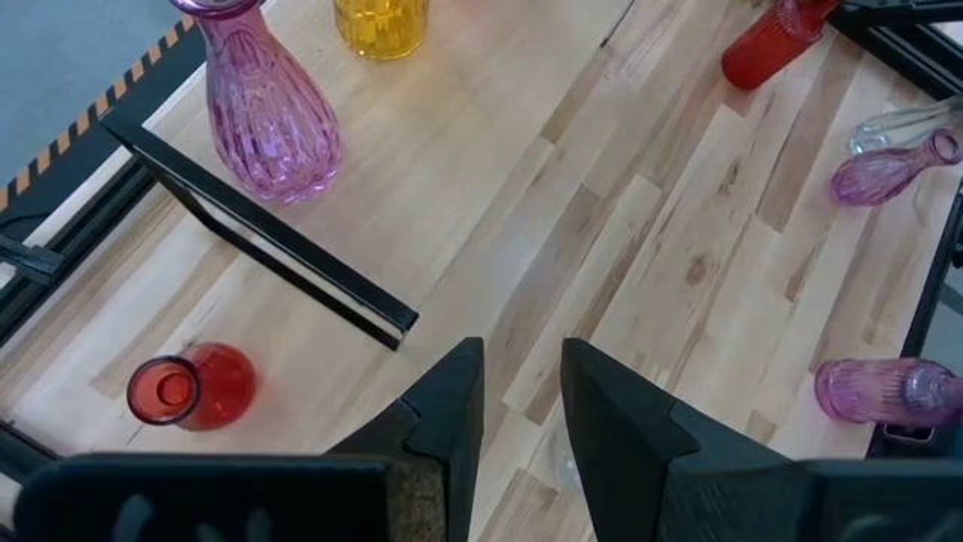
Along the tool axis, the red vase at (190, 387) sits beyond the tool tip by 173 millimeters.
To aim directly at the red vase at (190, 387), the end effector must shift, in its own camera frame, down.
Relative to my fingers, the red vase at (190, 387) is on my left.
